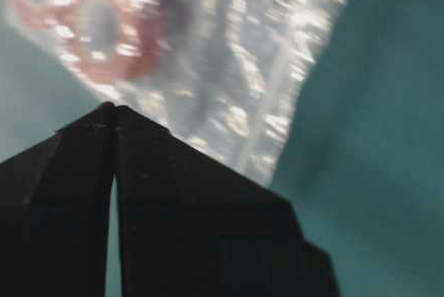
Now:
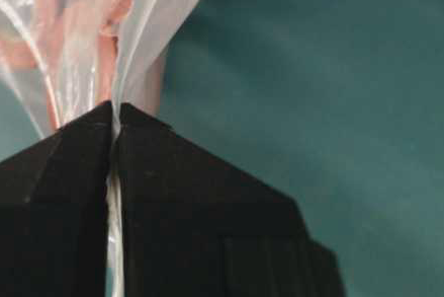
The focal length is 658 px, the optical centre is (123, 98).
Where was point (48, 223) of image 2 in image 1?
on the gripper
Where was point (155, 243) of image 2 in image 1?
on the gripper
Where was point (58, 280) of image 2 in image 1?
on the gripper
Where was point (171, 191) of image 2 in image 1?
on the gripper
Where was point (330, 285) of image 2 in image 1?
on the gripper
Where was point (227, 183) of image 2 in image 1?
on the gripper
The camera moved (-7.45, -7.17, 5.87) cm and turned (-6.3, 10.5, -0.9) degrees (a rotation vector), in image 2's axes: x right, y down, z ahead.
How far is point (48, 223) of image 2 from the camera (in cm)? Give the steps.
Match in image 1: it moves with the camera, so can't triangulate
Depth ≈ 8.6 cm
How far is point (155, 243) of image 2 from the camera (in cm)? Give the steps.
Match in image 1: it moves with the camera, so can't triangulate
Depth ≈ 8.1 cm
